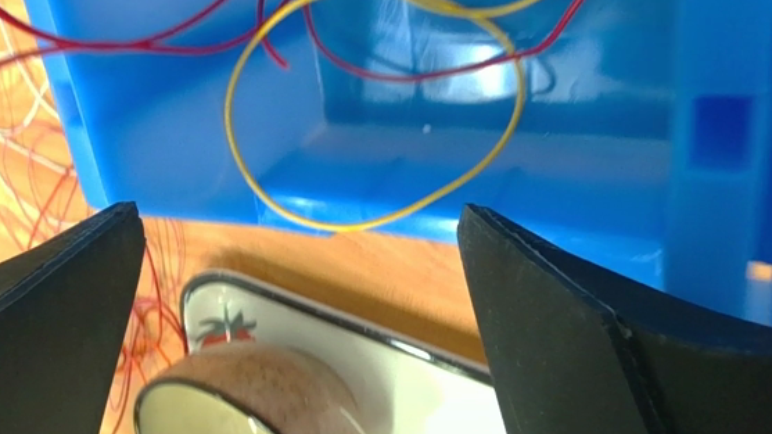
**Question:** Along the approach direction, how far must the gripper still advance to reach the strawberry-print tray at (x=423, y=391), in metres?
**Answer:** 0.005 m more.

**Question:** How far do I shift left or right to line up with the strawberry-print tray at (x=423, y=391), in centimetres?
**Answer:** From here, 5.5 cm to the right.

